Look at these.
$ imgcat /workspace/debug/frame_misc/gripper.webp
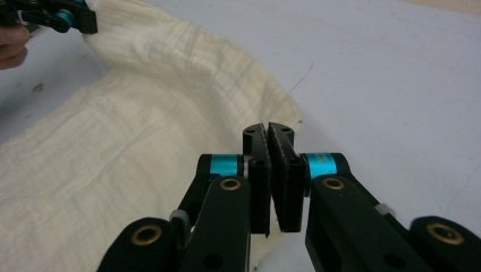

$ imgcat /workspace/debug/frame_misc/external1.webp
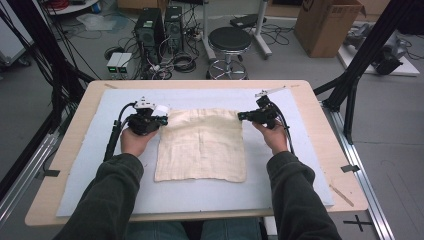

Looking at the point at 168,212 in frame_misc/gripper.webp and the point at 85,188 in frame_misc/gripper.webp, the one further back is the point at 85,188 in frame_misc/gripper.webp.
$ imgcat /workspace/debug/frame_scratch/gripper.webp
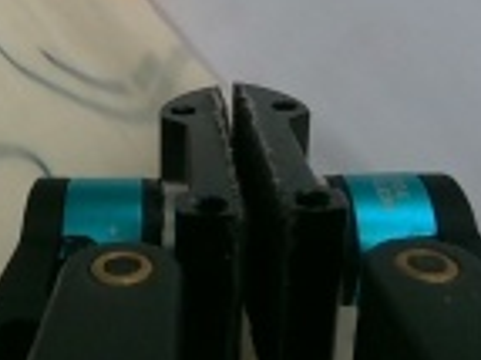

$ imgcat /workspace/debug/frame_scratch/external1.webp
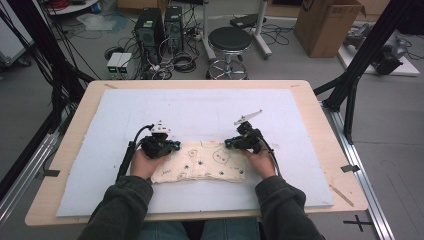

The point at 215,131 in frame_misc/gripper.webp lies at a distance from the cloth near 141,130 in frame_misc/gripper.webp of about 78 millimeters.
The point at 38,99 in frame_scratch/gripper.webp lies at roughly 124 millimeters from the camera.
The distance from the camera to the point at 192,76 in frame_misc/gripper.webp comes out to 220 millimeters.
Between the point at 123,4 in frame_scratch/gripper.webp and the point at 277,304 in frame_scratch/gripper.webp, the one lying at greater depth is the point at 123,4 in frame_scratch/gripper.webp.
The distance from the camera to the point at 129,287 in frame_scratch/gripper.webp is 66 millimeters.
